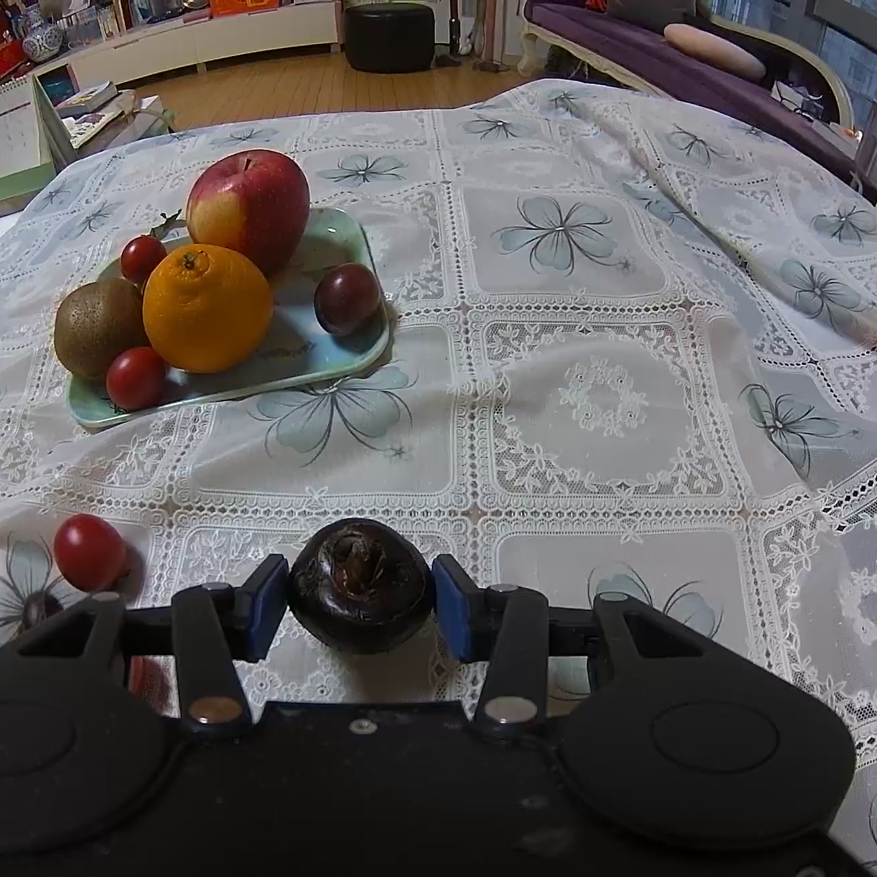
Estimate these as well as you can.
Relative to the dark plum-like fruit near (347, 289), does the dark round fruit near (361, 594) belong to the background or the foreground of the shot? the foreground
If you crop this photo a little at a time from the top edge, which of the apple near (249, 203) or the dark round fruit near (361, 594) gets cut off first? the apple
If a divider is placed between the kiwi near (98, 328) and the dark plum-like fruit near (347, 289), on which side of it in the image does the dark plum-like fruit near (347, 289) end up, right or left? right
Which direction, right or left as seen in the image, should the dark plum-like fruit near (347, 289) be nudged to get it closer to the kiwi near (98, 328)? left
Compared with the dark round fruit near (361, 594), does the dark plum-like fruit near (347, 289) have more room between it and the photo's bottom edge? yes
